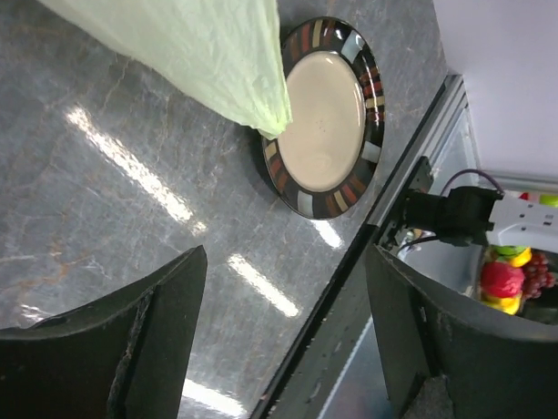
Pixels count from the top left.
Q: distance between pixel (x=465, y=131) and pixel (x=391, y=344)? Give it in cm. Roughly is fine. 77 cm.
How far away from the viewer does pixel (x=78, y=60) sit? Give it in cm. Roughly is fine. 25 cm.
What depth would a depth sensor at the camera report for pixel (x=391, y=344)? Give it in cm. Roughly is fine. 11 cm.
Pixel (x=73, y=394) or pixel (x=465, y=131), farther from camera? Pixel (x=465, y=131).
Which is more close to camera, pixel (x=307, y=214) or pixel (x=230, y=157)? Pixel (x=230, y=157).
For this image, is pixel (x=239, y=56) less than 40 cm away from the camera? Yes.
